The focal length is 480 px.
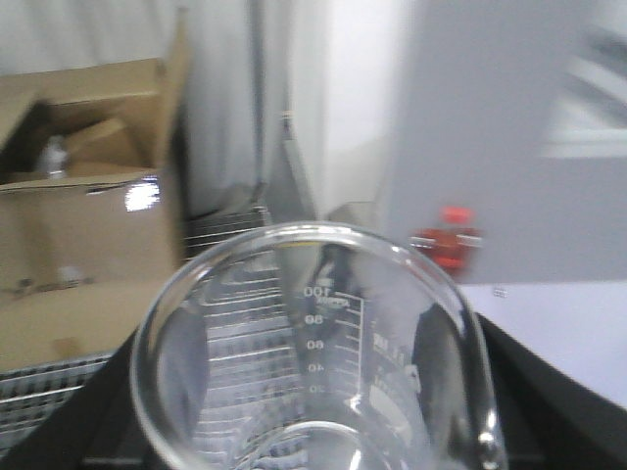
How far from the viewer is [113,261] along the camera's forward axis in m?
1.001

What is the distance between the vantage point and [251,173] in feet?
5.174

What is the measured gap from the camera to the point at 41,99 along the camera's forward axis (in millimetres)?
1187

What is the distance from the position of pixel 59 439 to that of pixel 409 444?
0.067m

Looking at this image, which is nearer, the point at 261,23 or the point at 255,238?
the point at 255,238

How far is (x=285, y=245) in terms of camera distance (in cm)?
10.5

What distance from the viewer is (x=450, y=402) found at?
90 mm

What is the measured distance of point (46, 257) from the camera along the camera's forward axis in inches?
38.09

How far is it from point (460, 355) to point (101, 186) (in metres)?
0.898

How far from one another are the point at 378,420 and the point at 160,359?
5.4 centimetres

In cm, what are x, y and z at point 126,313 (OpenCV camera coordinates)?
(-41.3, 21.2, 108.7)

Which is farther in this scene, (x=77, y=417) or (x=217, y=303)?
(x=217, y=303)

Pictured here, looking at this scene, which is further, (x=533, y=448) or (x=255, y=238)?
(x=255, y=238)

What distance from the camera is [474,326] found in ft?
0.307

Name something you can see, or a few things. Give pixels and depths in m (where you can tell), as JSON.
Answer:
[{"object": "beaker", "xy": [313, 352]}, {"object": "larger open cardboard box", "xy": [78, 245], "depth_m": 0.964}]

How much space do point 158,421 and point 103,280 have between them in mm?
1037

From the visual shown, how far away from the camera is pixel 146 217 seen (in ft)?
3.149

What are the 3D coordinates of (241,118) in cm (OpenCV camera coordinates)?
(-21.1, -29.9, 145.0)
